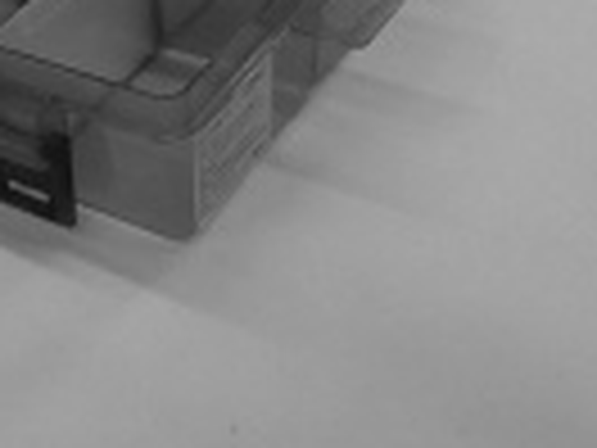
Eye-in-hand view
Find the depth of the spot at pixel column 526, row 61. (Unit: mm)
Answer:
The camera is 270 millimeters from the spot at pixel column 526, row 61.
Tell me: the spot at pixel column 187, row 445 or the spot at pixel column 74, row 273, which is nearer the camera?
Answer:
The spot at pixel column 187, row 445 is closer.
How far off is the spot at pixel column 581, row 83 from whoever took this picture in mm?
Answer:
Maybe 263 millimeters.
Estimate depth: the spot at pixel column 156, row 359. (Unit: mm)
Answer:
The spot at pixel column 156, row 359 sits about 194 millimeters away.
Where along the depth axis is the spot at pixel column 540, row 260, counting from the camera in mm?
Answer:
About 217 millimeters.
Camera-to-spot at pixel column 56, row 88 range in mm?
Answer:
Roughly 195 millimeters.
